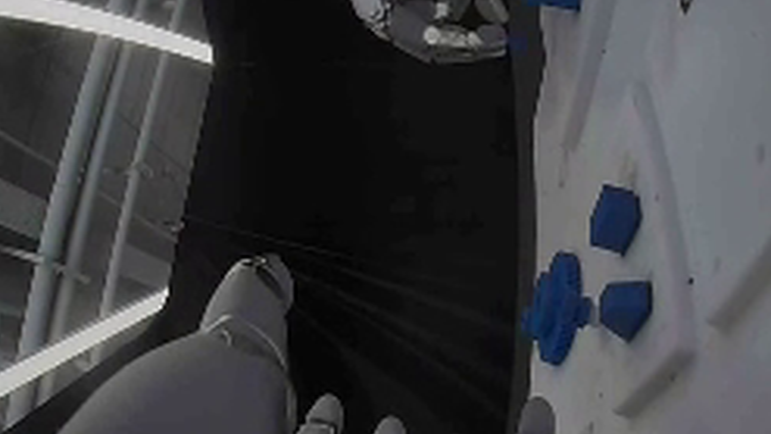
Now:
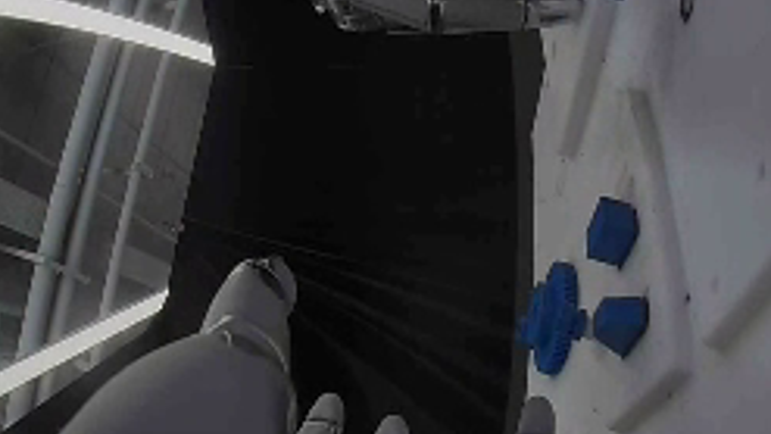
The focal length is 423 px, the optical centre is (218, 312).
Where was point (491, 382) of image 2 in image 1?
[493, 379]
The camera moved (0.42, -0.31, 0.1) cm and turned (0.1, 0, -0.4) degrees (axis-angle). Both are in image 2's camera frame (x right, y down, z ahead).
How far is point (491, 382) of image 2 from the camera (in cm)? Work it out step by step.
In image 1: (493, 379)
Lens distortion: too large to triangulate
Depth ~ 92.2 cm
